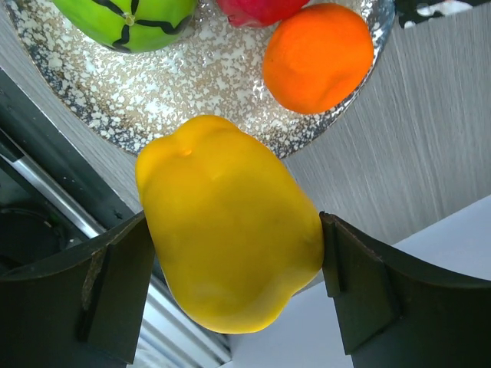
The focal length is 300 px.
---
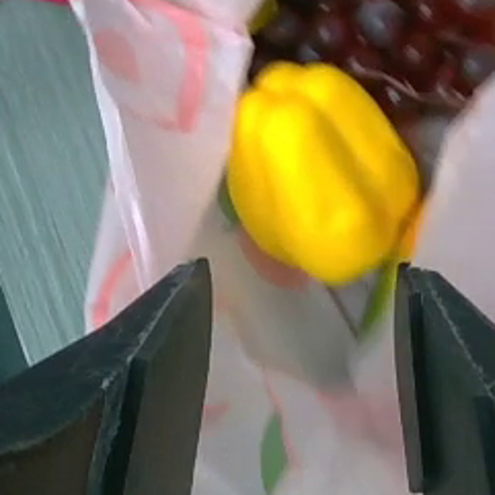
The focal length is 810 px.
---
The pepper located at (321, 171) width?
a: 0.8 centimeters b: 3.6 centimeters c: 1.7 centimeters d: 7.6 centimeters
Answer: d
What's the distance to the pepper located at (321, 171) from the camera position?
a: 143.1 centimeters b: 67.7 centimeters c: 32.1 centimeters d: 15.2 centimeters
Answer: c
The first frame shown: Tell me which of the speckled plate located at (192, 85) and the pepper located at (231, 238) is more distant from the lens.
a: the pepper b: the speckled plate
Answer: b
